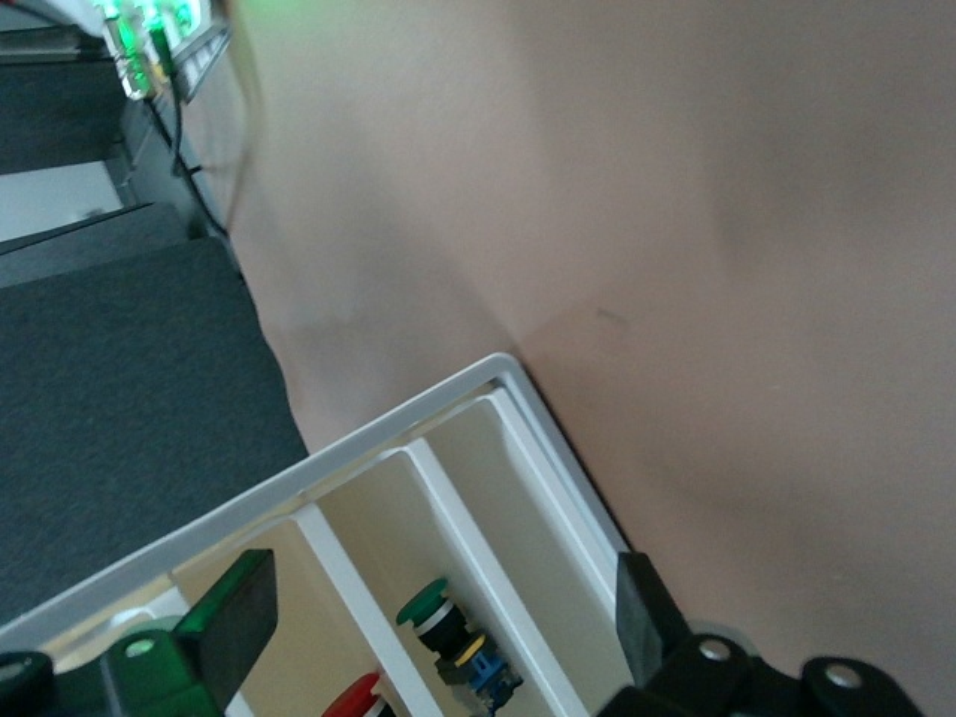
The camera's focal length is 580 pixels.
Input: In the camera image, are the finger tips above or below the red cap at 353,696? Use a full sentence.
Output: In the camera image, the finger tips are above the red cap at 353,696.
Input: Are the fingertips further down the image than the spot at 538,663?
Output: No.
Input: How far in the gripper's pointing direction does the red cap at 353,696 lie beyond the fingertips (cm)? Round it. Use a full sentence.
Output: In the gripper's forward direction, the gap from the tips to the red cap at 353,696 measures 12 centimetres.
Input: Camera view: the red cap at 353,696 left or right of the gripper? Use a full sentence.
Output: From the hand's current position, the red cap at 353,696 is to the left.
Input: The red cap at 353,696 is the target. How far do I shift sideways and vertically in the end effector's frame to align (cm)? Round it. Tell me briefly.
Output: Shift 6 centimetres to the left and 12 centimetres down.
